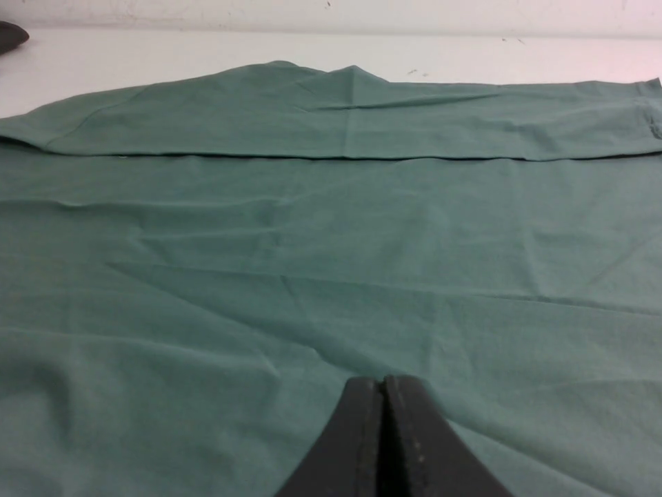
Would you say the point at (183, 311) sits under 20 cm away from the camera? No.
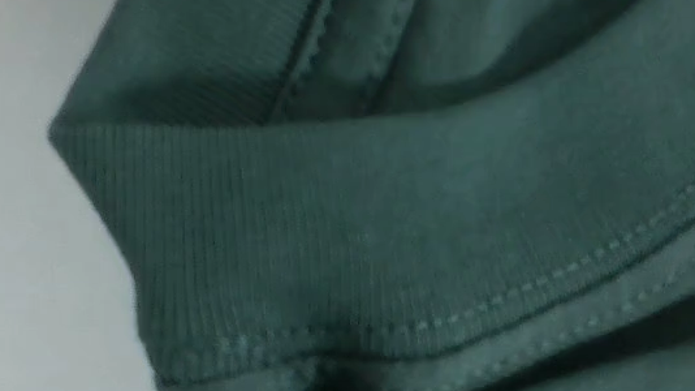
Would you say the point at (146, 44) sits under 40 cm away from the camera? Yes.
